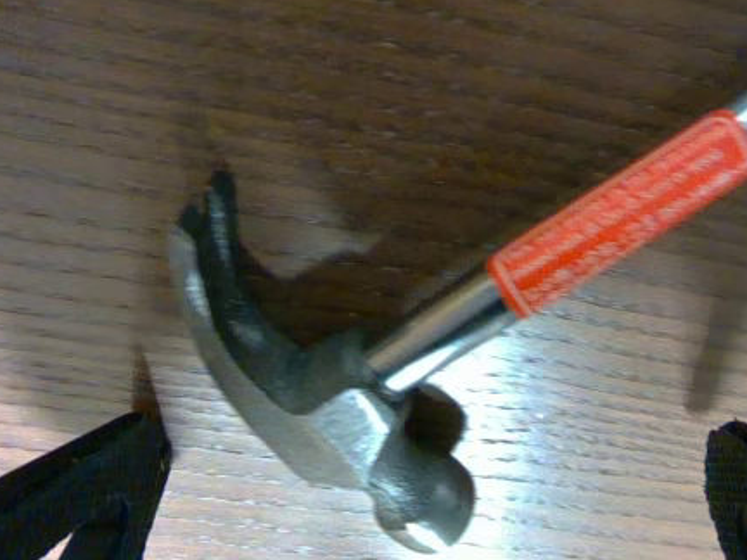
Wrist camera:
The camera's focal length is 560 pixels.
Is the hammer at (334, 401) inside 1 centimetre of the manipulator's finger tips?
nope
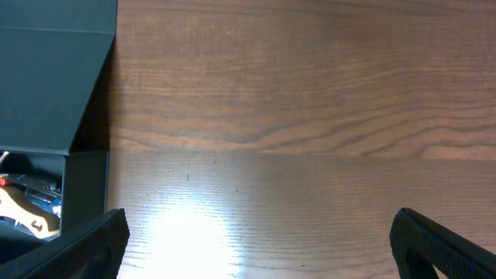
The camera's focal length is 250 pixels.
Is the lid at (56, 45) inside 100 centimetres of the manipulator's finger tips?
yep
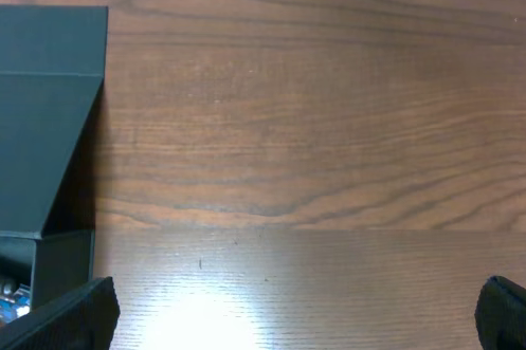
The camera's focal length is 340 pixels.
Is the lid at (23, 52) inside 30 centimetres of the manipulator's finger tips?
nope
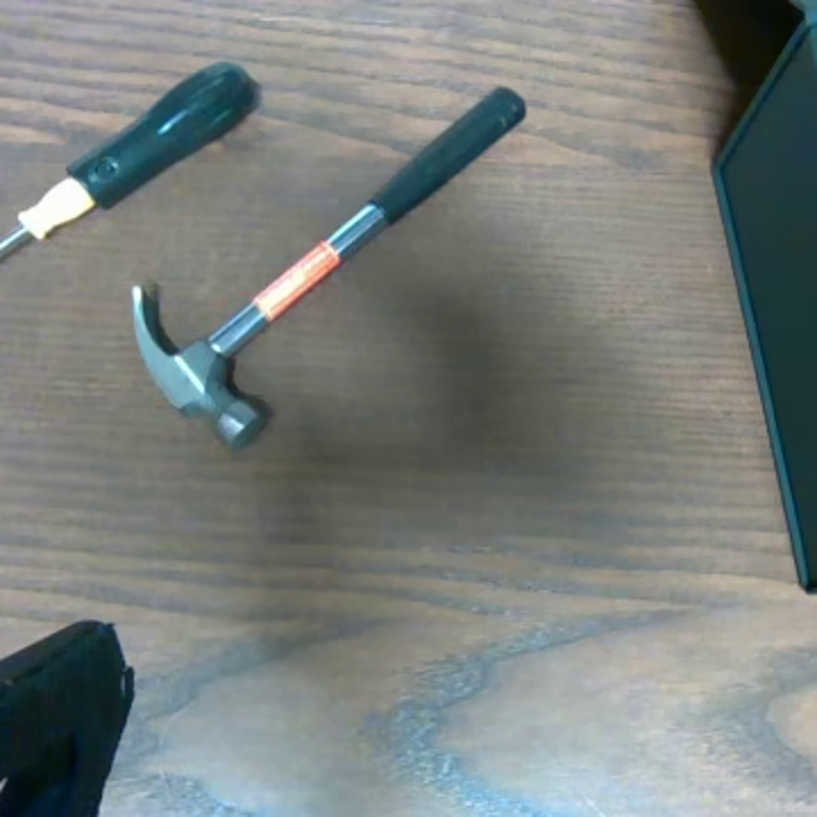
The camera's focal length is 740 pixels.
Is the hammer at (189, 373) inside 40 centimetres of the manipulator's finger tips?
yep
